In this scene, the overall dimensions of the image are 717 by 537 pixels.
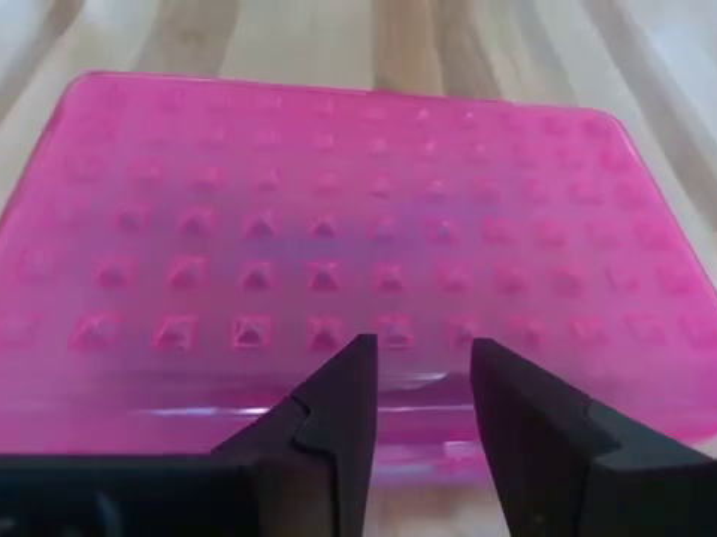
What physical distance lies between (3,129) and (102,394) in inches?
7.59

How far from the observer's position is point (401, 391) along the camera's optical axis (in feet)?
0.372

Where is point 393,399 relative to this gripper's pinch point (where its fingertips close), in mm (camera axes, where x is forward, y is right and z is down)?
(4, -7, 11)

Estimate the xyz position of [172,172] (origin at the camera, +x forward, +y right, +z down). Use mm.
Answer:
(142, -53, -28)

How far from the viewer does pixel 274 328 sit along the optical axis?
117mm

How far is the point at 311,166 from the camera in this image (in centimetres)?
14.8

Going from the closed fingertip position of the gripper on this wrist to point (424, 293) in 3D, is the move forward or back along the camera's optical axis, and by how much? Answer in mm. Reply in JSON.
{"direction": "forward", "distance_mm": 18}

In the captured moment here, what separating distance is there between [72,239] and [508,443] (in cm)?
11.4

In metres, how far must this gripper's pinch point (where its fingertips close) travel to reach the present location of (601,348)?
0.051

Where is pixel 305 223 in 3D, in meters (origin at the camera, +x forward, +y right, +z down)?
(0.135, -0.014, -0.013)

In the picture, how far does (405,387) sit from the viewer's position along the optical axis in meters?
0.114

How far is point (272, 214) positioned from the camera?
13.6 centimetres

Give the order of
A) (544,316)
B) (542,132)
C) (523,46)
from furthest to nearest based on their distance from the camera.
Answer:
(523,46)
(542,132)
(544,316)

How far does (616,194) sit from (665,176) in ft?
0.493

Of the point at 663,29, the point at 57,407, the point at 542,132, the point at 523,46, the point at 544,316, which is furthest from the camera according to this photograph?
the point at 663,29

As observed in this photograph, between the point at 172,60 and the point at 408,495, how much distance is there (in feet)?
0.851

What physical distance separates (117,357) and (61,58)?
0.768ft

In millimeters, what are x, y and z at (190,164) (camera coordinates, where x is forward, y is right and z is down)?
(144, -49, -30)

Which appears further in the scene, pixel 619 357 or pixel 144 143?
pixel 144 143

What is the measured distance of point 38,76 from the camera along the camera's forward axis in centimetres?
25.8

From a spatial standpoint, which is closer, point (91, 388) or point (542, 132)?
point (91, 388)

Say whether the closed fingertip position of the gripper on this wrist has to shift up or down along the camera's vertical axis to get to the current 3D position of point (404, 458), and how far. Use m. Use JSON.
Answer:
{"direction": "down", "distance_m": 0.029}

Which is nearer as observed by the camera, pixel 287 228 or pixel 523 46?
pixel 287 228

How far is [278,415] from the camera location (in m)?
0.069

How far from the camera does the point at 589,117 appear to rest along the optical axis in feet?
0.579

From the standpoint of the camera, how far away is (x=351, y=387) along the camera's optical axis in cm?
8.0

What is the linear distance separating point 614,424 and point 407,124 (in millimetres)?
123
